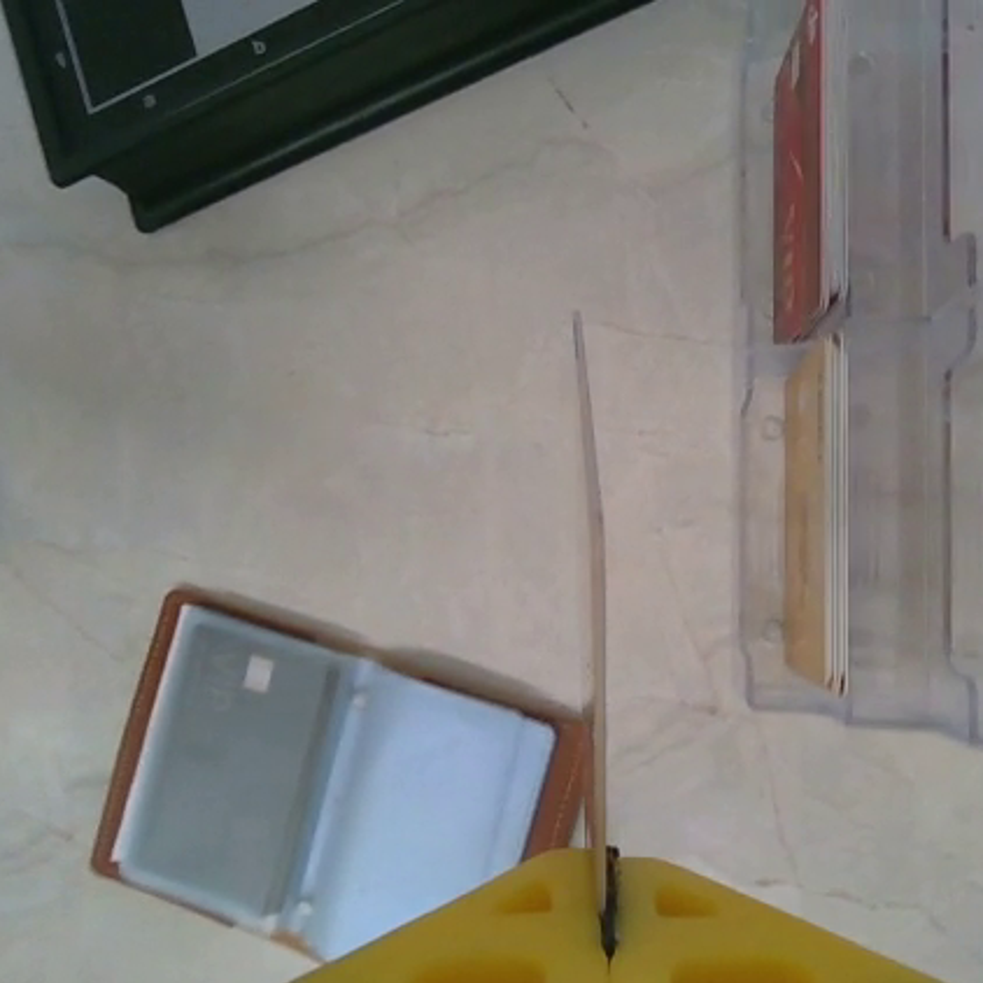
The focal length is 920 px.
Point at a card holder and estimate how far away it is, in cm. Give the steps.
Position in the image: (313, 793)
Edge pixels: (290, 941), (388, 659)
Size in the image = √((388 - 290)² + (941 - 659)²) = 299 px
True size ≈ 9.9 cm
Distance from the camera = focal length × true size / size in the image = 920 × 9.9 / 299 = 30.5 cm
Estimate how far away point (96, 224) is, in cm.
33.0
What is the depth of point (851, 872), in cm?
27.2
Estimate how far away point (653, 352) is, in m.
0.287
